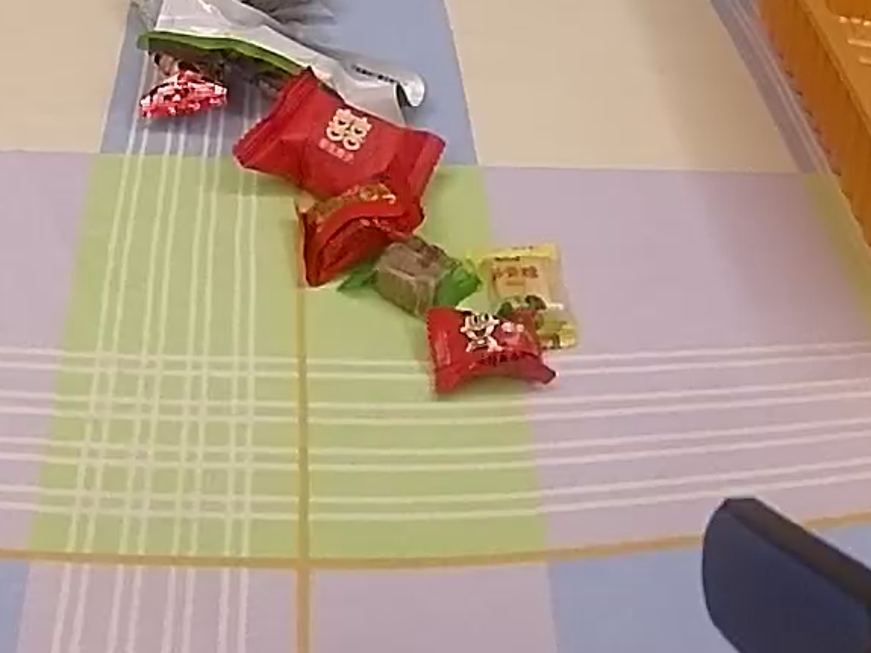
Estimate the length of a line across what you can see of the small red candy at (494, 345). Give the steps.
Actual span ≈ 3.5 cm
Edge pixels: (431, 351), (538, 341)
Span in pixels = √((538 - 431)² + (351 - 341)²) = 107 px
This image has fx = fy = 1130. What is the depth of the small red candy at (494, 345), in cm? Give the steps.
Distance from the camera = focal length · actual span / span in pixels = 1130 · 3.5 / 107 = 37.0 cm
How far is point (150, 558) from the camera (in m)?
0.308
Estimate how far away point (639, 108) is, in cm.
48.6
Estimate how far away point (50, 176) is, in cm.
41.7
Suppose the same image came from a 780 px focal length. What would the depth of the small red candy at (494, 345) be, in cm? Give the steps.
Distance from the camera = focal length · actual span / span in pixels = 780 · 3.5 / 107 = 25.5 cm
